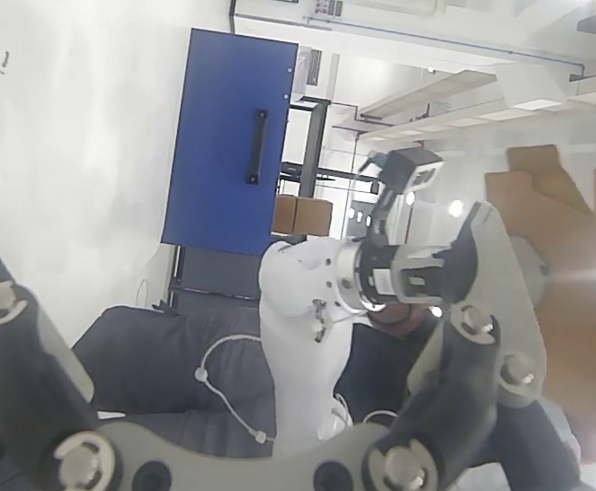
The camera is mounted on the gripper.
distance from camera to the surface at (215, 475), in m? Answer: 0.065 meters
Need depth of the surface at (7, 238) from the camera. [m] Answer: 0.215 meters
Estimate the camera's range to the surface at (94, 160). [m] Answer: 0.331 meters
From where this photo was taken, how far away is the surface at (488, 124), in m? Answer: 6.700 meters
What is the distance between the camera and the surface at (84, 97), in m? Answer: 0.284 meters
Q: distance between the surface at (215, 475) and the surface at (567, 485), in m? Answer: 0.058 meters
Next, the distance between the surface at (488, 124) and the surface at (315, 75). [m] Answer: 2.786 meters
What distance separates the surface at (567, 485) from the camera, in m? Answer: 0.078 meters
